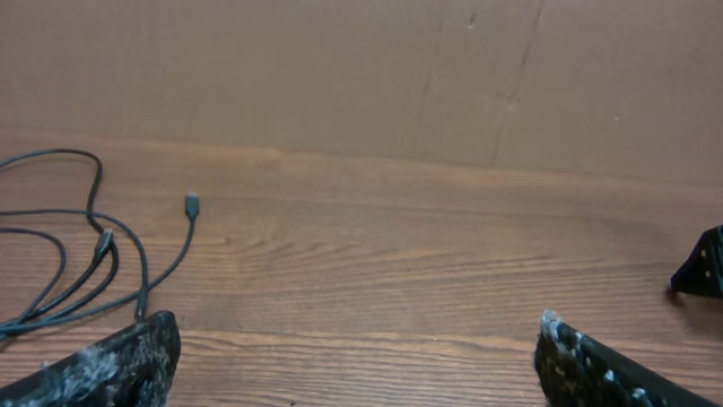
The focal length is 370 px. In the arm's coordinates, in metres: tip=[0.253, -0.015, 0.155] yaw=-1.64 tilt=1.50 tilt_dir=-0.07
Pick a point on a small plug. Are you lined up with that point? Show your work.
Small plug: at (192, 197)
Spot straight below the gripper: below the image
Error right in the image ≈ -0.179 m
Error up in the image ≈ 0.301 m
Image right, in the arm's axes = (cos(yaw), sin(yaw)) = (cos(-1.64), sin(-1.64)) = (-0.069, -0.998)
Image up, in the arm's axes = (-sin(yaw), cos(yaw)) = (0.998, -0.069)
Move = error right × image right + error up × image up = -0.179 × (-0.069, -0.998) + 0.301 × (0.998, -0.069) = (0.313, 0.158) m
New position = tip + move = (0.253, -0.015) + (0.313, 0.158) = (0.566, 0.143) m
Length of the move = √(0.313² + 0.158²) = 0.351 m
Lined up (within 0.02 m)? 0.351 ≥ 0.02, so no
